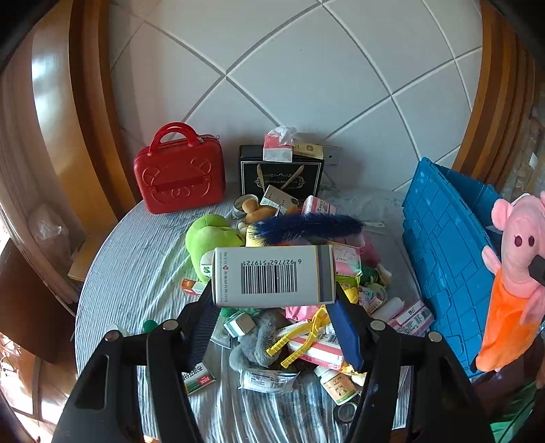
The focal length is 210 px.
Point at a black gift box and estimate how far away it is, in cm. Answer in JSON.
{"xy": [277, 172], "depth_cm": 67.0}
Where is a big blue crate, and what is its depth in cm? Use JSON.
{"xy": [447, 207], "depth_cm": 37.1}
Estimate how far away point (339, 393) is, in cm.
30.1
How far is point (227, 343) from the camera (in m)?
0.402
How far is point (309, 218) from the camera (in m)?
0.440
